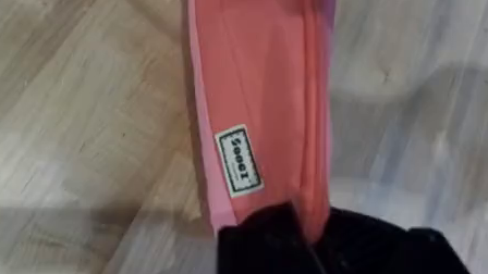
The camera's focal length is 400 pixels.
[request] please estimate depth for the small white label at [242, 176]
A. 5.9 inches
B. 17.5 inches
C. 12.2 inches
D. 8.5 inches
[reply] D
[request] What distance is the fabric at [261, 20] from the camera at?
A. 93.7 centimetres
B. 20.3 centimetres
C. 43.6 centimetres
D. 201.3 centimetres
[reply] B
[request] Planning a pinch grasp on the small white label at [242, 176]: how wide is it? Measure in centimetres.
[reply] 1.7 centimetres.
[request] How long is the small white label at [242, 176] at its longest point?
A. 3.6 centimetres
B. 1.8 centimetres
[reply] A
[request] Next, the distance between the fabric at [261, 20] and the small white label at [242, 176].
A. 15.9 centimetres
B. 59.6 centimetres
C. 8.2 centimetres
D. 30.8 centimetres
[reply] C
